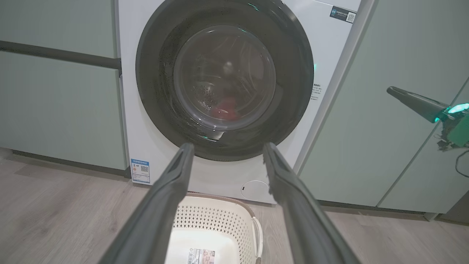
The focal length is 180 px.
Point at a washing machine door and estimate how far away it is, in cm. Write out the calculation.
Position in the image: (157, 73)
Edge pixels: (136, 80), (312, 80)
Apparent size = 312 - 136 = 176 px
Real size ≈ 48.6 cm
Distance from the camera = focal length · real size / apparent size = 180 · 48.6 / 176 = 49.7 cm
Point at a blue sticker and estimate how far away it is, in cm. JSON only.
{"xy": [140, 171], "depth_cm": 69.0}
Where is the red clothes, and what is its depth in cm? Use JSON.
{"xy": [227, 107], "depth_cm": 59.2}
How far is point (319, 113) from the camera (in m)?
0.575
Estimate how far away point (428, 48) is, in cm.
48.4
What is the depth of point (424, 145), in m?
0.632
